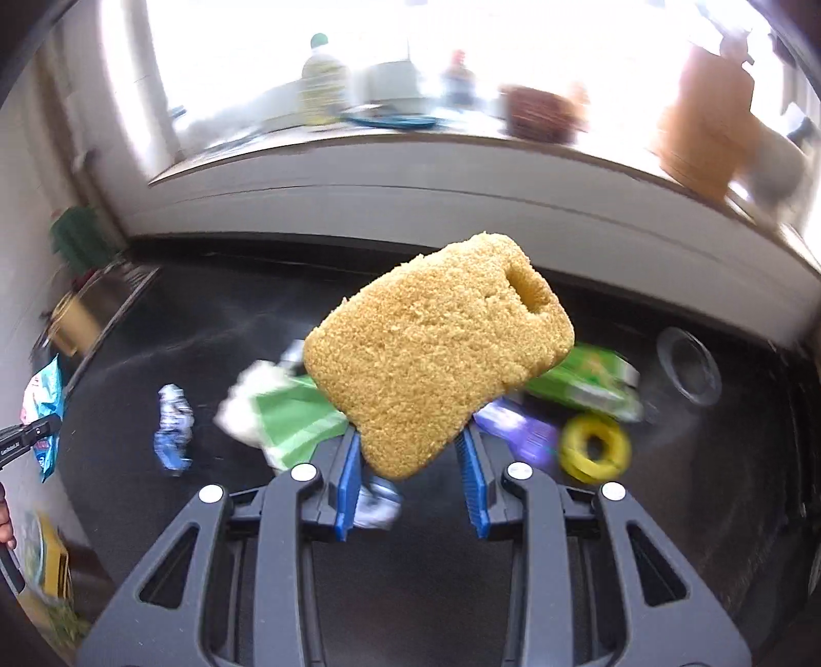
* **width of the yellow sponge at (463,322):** 2.2 inches
